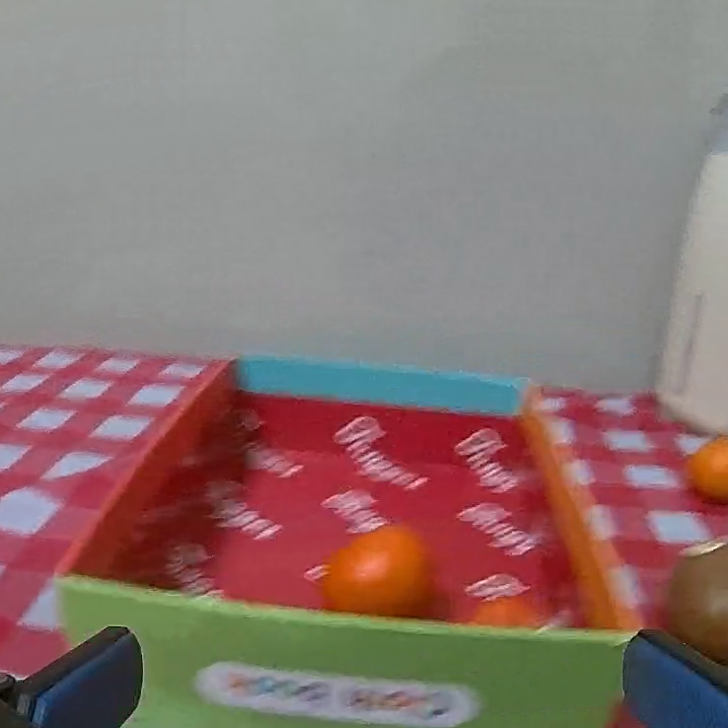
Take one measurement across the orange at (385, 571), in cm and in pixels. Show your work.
True span ≈ 3.8 cm
Endpoints: (326, 571), (433, 571)
Span in the image = 433 - 326 = 107 px
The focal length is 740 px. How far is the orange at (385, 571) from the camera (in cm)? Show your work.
Distance from the camera = focal length × true span / span in the image = 740 × 3.8 / 107 = 26.3 cm
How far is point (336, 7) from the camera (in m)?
0.526
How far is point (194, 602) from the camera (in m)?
0.189
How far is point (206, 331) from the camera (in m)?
0.635
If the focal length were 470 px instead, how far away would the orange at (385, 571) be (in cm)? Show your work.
Distance from the camera = focal length × true span / span in the image = 470 × 3.8 / 107 = 16.7 cm
